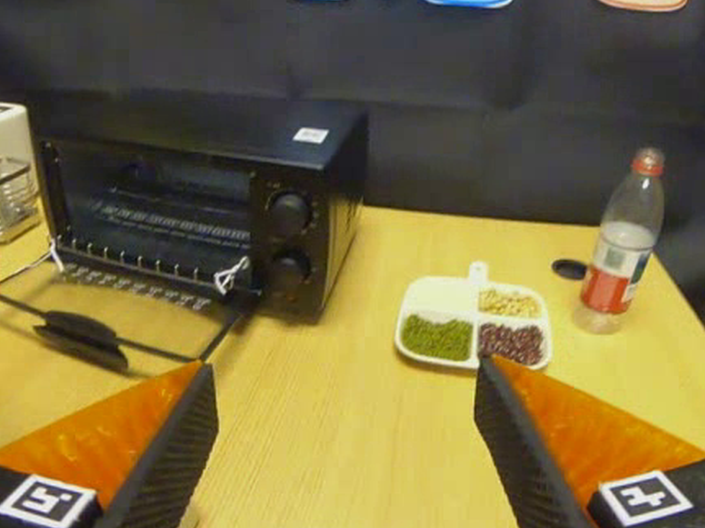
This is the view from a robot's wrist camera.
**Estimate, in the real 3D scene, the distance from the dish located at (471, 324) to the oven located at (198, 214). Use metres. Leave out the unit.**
0.344

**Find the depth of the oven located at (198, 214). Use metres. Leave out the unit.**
0.609

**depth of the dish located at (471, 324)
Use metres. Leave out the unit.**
0.491

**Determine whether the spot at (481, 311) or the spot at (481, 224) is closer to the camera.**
spot at (481, 311)

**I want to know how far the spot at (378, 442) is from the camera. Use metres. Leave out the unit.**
0.381

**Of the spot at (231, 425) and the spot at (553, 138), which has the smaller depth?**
spot at (231, 425)

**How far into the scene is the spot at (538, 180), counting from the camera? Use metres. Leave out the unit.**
0.734

